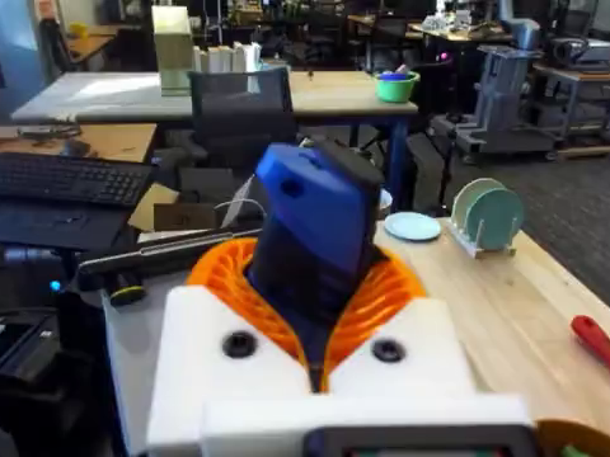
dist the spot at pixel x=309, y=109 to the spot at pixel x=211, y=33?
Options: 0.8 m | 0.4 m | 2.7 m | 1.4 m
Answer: 2.7 m
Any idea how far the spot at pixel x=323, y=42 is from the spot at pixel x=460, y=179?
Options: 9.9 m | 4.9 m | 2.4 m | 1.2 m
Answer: 2.4 m
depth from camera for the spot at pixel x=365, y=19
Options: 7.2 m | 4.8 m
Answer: 4.8 m
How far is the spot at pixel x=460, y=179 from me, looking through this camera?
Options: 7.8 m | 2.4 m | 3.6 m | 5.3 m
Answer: 3.6 m
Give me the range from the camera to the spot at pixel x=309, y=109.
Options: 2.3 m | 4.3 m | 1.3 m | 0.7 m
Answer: 2.3 m
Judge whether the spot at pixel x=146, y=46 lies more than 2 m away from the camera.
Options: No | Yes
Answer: Yes
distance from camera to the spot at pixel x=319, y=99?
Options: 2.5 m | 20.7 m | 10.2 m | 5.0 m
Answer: 2.5 m
